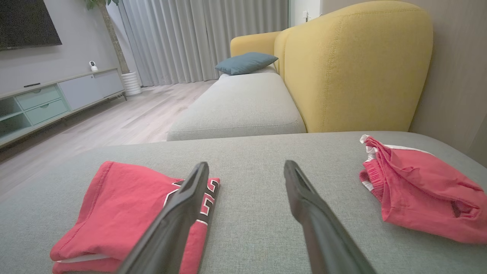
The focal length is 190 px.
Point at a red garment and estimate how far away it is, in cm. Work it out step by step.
Position in the image: (433, 201)
Endpoints: (413, 229), (433, 155)
Apparent size = √((433 - 413)² + (229 - 155)²) = 77 px
True size ≈ 9.7 cm
Distance from the camera = focal length × true size / apparent size = 190 × 9.7 / 77 = 23.9 cm
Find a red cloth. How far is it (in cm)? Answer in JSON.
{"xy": [129, 191], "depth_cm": 29.4}
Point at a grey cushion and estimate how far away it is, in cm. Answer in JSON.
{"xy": [256, 244], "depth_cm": 24.7}
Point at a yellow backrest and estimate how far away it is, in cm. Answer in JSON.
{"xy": [355, 52], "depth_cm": 49.8}
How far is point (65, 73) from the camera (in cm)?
230.8
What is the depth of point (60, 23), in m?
2.225
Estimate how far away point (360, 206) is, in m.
0.277
